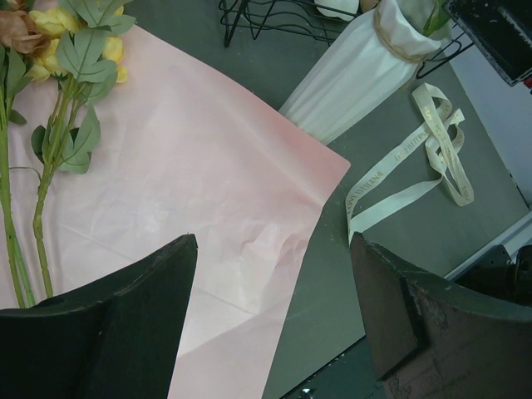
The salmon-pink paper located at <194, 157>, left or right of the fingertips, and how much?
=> Something like 9.8 centimetres to the left.
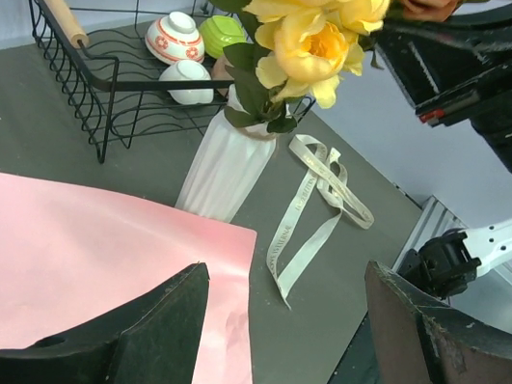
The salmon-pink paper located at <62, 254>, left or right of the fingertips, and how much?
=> Something like 27.2 centimetres to the left.
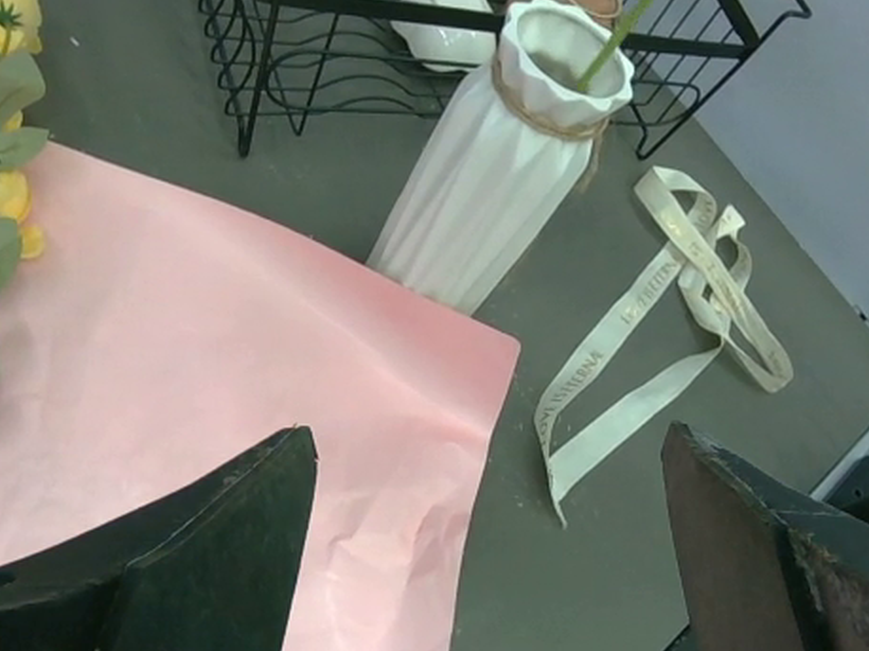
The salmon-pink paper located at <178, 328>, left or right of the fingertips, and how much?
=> Something like 19.1 centimetres to the left.
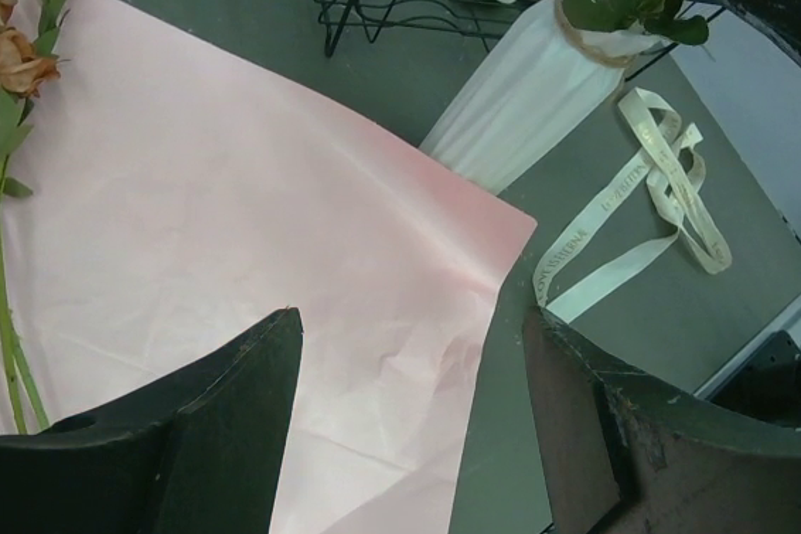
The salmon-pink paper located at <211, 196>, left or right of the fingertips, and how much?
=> Something like 15.5 centimetres to the left.
